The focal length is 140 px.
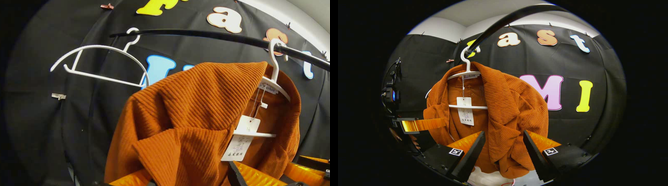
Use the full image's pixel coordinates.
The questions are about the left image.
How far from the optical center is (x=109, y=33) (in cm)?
73.6

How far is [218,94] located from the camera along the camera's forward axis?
12.4 cm

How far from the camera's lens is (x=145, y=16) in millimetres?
717

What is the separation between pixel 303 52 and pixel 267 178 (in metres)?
1.06

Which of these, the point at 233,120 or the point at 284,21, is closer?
the point at 233,120

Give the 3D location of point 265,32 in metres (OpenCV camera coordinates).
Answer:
(0.623, -0.487, 0.605)

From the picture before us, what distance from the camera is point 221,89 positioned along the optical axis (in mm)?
124

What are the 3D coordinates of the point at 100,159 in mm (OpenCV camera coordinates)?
(-514, 515, 773)

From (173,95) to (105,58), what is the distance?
0.41 m

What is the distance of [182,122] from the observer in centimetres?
12.3

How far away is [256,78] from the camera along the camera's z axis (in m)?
0.12

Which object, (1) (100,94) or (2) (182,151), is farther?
(1) (100,94)

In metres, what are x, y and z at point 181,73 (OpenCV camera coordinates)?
(0.016, -0.024, 0.134)

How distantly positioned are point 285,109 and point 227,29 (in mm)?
697

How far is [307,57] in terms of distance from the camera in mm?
112

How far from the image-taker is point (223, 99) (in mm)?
122

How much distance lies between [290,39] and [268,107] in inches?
37.52

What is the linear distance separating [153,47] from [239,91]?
0.66m

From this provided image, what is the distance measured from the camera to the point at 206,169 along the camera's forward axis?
0.11 metres

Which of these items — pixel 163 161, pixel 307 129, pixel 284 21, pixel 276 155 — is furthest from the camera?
pixel 284 21

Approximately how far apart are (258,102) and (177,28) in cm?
69.6

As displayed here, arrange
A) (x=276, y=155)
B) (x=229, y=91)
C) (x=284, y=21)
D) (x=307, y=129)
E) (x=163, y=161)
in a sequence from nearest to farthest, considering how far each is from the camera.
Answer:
1. (x=163, y=161)
2. (x=229, y=91)
3. (x=276, y=155)
4. (x=307, y=129)
5. (x=284, y=21)

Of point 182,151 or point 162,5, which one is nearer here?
point 182,151
